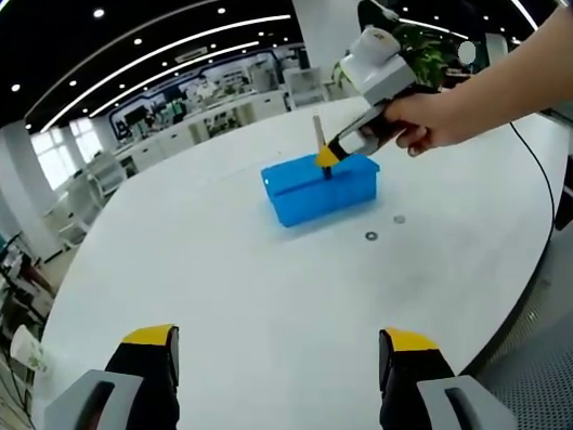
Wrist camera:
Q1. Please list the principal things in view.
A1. A blue box, two small ring-shaped objects, a hand with a gripper device, a white table, yellow-tipped gripper jaws, and office furniture are in view.

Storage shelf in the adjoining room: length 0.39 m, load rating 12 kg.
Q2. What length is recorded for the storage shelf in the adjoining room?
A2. 0.39 m

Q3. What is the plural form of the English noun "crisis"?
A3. Crises

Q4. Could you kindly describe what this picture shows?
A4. A person's hand holds a gripper device with yellow tips over a blue box on a white table, with a brightly lit office in the background.

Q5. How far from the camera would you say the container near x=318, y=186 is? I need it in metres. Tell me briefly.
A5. The depth is 0.30 m.

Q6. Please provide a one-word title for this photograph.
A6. Workspace

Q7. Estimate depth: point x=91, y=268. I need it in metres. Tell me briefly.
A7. 0.37 m, roughly.

